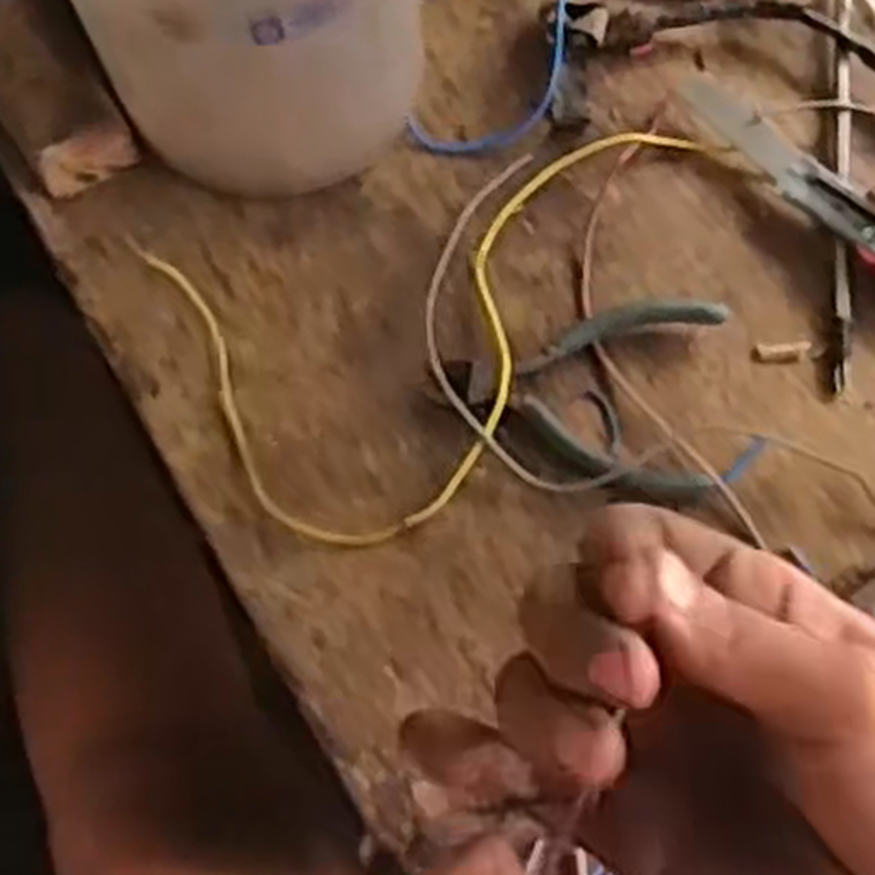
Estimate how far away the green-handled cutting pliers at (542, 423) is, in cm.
50.7
